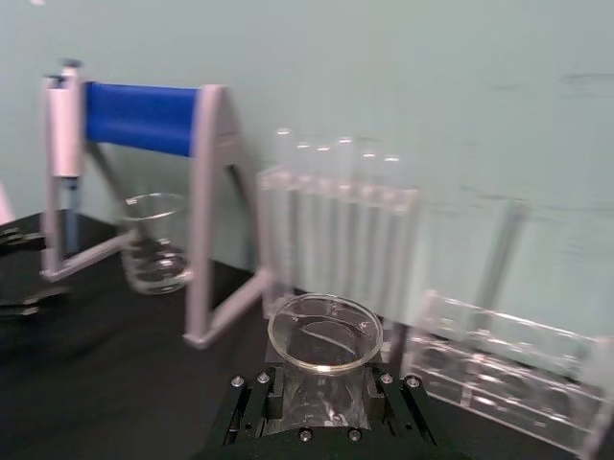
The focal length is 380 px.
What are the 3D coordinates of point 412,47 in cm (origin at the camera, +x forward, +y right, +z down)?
(33.3, 9.5, -16.3)

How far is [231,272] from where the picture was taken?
556mm

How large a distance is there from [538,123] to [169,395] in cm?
40.9

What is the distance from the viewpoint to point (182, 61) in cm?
47.5

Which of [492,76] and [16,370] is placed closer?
[492,76]

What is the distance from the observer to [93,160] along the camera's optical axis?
54.3cm

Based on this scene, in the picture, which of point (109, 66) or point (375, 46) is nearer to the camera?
point (375, 46)

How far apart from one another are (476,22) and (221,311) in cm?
38.8

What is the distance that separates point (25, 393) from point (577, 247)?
0.529 m

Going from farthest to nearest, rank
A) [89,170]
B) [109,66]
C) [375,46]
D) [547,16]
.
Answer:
1. [89,170]
2. [109,66]
3. [375,46]
4. [547,16]

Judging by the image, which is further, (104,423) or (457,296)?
(457,296)

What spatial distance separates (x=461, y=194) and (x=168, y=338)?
0.352 metres

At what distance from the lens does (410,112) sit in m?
0.356

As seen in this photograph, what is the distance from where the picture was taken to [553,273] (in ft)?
1.143

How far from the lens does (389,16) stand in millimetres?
333

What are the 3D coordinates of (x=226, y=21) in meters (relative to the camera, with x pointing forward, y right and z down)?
(0.419, -0.087, -0.234)

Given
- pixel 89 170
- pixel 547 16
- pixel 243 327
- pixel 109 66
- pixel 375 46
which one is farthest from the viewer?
pixel 89 170

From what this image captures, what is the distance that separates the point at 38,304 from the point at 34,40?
20.33 inches

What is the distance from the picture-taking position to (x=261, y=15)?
39.6 centimetres

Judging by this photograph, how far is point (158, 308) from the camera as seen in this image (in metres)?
0.479

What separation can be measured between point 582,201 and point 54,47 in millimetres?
742

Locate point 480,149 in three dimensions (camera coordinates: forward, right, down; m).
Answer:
(0.338, 0.158, -0.072)

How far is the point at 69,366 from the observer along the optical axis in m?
0.391
